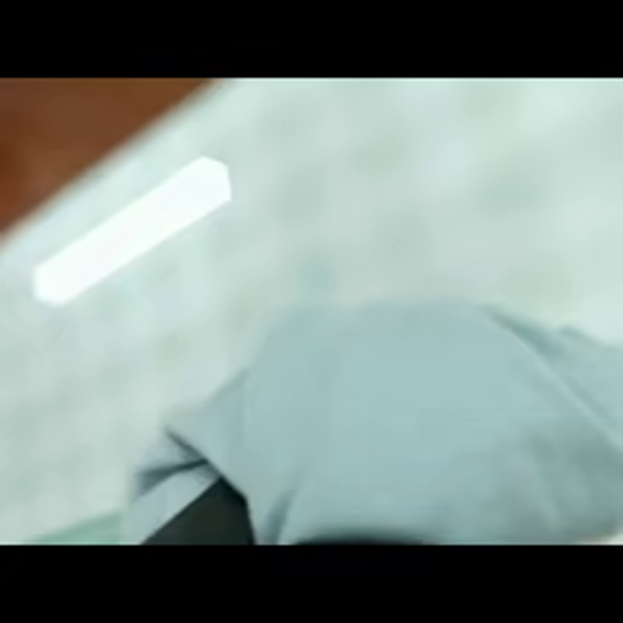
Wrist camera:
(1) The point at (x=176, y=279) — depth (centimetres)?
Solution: Around 59.7 cm
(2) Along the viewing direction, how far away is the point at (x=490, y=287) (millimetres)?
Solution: Around 430 mm
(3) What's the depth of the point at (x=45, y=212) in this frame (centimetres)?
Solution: Around 71.3 cm
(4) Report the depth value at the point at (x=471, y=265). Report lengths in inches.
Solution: Around 17.3 in
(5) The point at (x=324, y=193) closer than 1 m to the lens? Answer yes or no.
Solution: Yes
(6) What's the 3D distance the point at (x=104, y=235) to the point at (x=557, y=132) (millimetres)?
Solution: Around 433 mm
